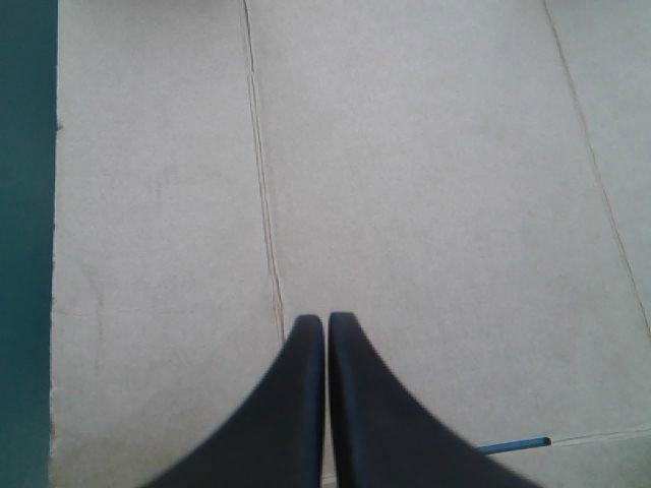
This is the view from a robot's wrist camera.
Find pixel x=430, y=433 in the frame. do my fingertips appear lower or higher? The fingertips are higher in the frame.
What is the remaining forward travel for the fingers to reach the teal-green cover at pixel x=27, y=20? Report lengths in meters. The teal-green cover at pixel x=27, y=20: 0.224 meters.
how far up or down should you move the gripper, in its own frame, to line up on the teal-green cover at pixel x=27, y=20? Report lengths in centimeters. It's 7.5 centimeters up in the gripper's frame.
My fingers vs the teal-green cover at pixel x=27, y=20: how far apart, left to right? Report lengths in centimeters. Estimate: 17.3 centimeters to the left.
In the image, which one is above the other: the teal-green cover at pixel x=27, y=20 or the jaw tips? In the image, the teal-green cover at pixel x=27, y=20 is above the jaw tips.
